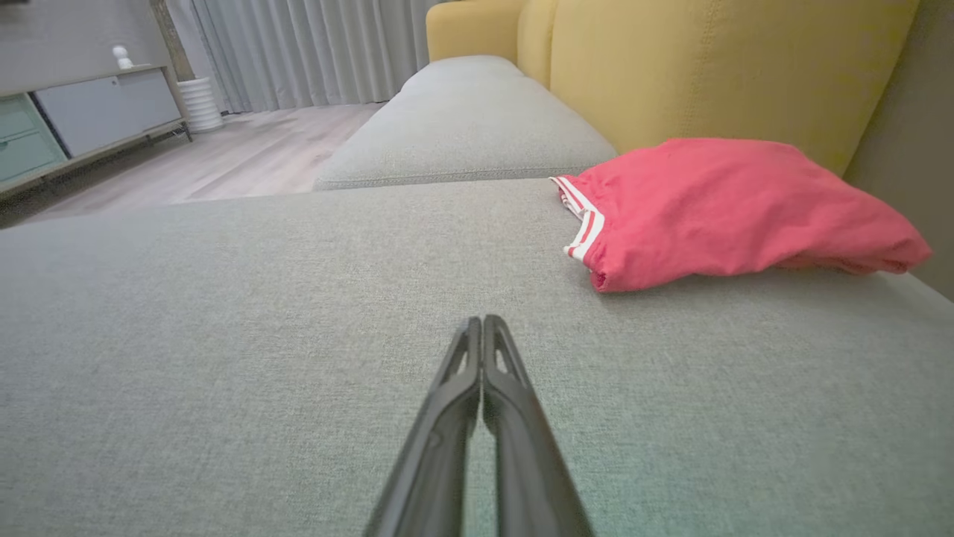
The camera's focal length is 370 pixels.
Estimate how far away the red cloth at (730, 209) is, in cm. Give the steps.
Actual size: about 19.4 cm
Edge pixels: (581, 219), (878, 200)
Apparent size = sqrt((878 - 581)^2 + (219 - 200)^2) = 298 px
Depth = focal length * actual size / apparent size = 370 * 19.4 / 298 = 24.1 cm
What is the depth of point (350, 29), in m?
3.064
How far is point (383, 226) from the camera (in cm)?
31.7
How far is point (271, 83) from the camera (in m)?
3.297
